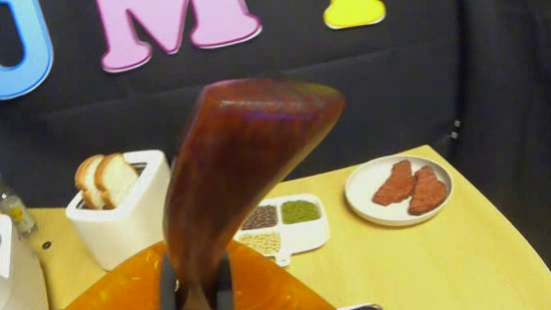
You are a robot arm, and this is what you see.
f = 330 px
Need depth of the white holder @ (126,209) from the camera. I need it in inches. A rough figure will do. That's 17 in.
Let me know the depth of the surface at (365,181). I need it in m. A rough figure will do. About 0.63 m.
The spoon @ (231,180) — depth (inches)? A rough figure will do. Looks like 3 in.
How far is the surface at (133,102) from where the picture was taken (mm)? Roughly 686 mm.
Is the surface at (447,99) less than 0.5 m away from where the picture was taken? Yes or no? No
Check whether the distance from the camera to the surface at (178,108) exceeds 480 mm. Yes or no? Yes
